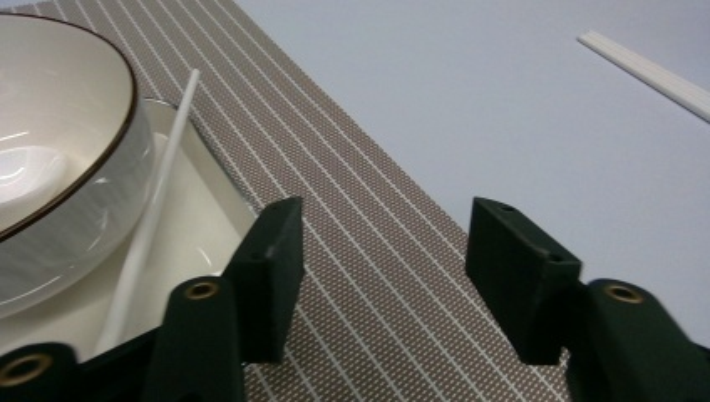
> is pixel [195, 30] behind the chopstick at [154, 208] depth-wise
yes
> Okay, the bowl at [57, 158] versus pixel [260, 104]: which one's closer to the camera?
the bowl at [57, 158]
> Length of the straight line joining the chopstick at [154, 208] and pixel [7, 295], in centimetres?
approximately 6.2 cm
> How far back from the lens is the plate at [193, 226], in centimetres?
approximately 16.6 cm
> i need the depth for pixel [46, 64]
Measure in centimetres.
approximately 14.3 cm
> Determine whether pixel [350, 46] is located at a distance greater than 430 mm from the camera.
no
